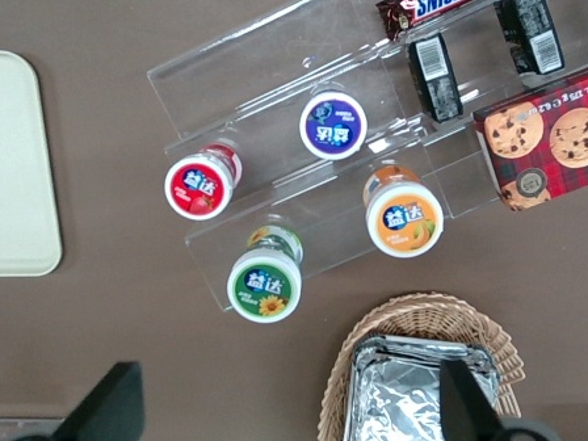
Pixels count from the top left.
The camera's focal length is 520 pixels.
**please estimate depth for the spot at pixel [45, 201]
[centimeters] Roughly is fine.**
62

**please estimate depth for the spot at pixel [269, 47]
[centimeters] Roughly is fine.**
55

**please estimate depth for the spot at pixel [53, 145]
[centimeters] Roughly is fine.**
60

